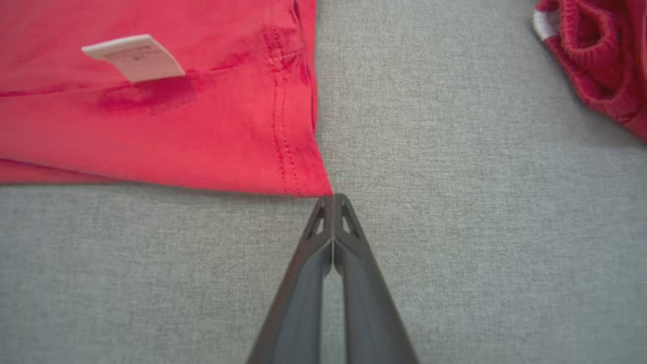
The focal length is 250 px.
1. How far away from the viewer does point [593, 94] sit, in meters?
0.15 meters.
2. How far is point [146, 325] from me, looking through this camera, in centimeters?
12 centimeters.
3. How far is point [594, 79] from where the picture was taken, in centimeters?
15 centimeters.
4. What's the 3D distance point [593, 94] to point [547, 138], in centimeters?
4 centimeters.
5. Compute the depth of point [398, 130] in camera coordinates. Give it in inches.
6 inches.
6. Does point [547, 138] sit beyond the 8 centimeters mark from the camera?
Yes.
